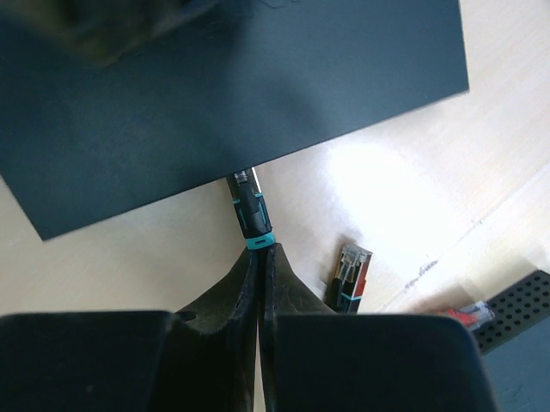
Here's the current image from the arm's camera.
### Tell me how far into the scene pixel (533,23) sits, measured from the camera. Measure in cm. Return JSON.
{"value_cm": 14.1}

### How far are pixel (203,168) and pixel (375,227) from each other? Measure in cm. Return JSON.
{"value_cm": 8.4}

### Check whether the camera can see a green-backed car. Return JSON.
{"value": false}

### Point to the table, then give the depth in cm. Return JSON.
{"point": [404, 189], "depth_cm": 15.3}

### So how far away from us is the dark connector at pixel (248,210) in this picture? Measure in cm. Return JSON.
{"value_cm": 12.9}

